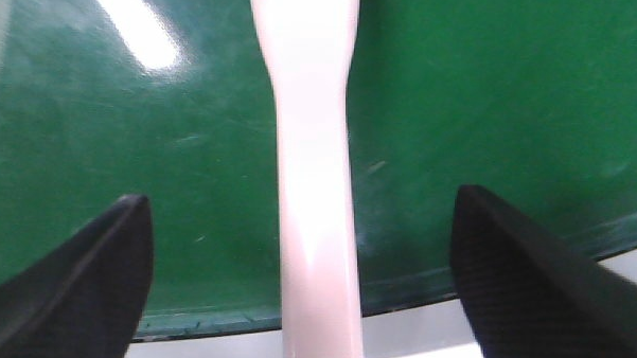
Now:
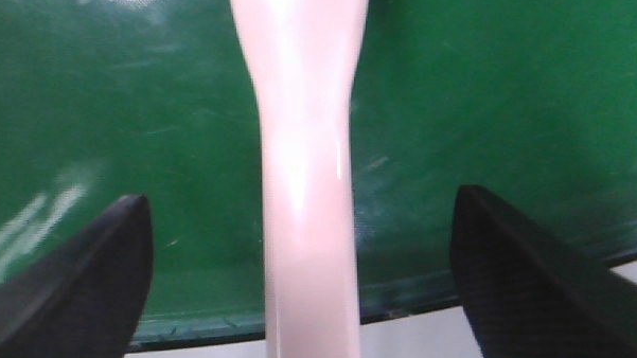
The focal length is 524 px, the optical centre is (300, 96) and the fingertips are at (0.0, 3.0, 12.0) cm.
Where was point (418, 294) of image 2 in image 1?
[416, 292]
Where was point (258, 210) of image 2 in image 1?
[273, 209]
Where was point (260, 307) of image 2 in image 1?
[276, 302]
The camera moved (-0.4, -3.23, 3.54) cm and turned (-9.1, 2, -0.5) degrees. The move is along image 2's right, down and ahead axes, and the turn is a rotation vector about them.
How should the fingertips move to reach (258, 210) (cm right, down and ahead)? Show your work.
In image 1: (273, 209)
Lens distortion: small
With the camera's turn undone = (273, 209) rotated by (9.1, -2, 0.5) degrees = (255, 124)
Disparity in y = 124 - 210 = -86 px
Pixels from centre = 124 - 96 = 28 px
Depth = (focal length * move down - pixels from centre * move ahead) / disparity = (524 * (-3.23) - 28 * 3.54) / (-86) = (-1692.52 - 99.12) / (-86) = -1791.64 / (-86) = 20.8 cm
Right of the camera = (x - centre x) * depth / focal length = (258 - 300) * 20.8 / 524 = -1.7 cm
Down from the camera = (y - centre y) * depth / focal length = (210 - 96) * 20.8 / 524 = 4.5 cm
From the fingertips = (right, down, depth) - fingertips = (-1.7, 4.5, 20.8) - (0.0, 3.0, 12.0) = (-1.7, 1.5, 8.8) cm
Would closing now pinch that exact spot? no
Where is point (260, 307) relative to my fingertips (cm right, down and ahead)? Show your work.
In image 1: (276, 302)
Lens distortion: small
With the camera's turn undone = (276, 302) rotated by (9.1, -2, 0.5) degrees = (258, 211)
Disparity in y = 211 - 307 = -96 px
Pixels from centre = 211 - 96 = 115 px
Depth = (focal length * move down - pixels from centre * move ahead) / disparity = (524 * (-3.23) - 115 * 3.54) / (-96) = (-1692.52 - 407.1) / (-96) = -2099.62 / (-96) = 21.9 cm
Right of the camera = (x - centre x) * depth / focal length = (260 - 300) * 21.9 / 524 = -1.7 cm
Down from the camera = (y - centre y) * depth / focal length = (307 - 96) * 21.9 / 524 = 8.8 cm
From the fingertips = (right, down, depth) - fingertips = (-1.7, 8.8, 21.9) - (0.0, 3.0, 12.0) = (-1.7, 5.8, 9.9) cm
Would closing now pinch that exact spot? no
